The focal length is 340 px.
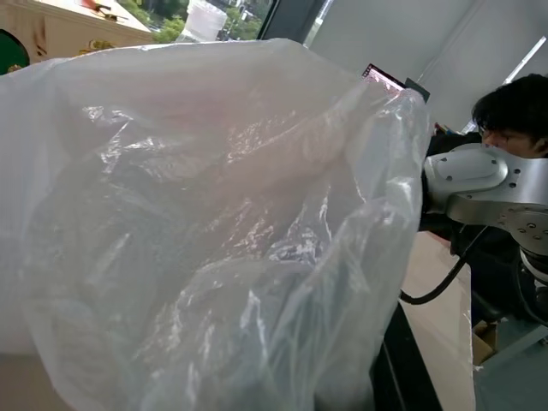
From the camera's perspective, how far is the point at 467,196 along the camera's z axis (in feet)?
0.857

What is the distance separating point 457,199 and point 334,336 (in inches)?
8.79

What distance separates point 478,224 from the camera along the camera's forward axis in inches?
11.51

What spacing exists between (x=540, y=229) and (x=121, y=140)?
0.985 feet

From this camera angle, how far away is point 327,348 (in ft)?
0.282

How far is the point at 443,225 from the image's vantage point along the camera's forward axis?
0.992ft

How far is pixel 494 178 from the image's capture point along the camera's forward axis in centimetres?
25.9

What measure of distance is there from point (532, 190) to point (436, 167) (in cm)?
6.8

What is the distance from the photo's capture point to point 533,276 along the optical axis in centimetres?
31.9

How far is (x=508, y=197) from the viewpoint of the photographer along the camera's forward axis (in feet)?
0.825

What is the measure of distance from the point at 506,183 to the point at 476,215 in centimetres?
3.2

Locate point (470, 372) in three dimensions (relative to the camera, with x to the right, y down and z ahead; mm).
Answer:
(225, 189, 381)

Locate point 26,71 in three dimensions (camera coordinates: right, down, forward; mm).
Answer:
(-106, -58, 144)

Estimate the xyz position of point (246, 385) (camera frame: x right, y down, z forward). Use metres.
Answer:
(-0.007, 0.045, 0.084)

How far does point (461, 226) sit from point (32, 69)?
32.4 cm

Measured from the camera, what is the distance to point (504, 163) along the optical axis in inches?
10.37

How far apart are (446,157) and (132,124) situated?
0.246 m

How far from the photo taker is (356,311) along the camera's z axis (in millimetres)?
89
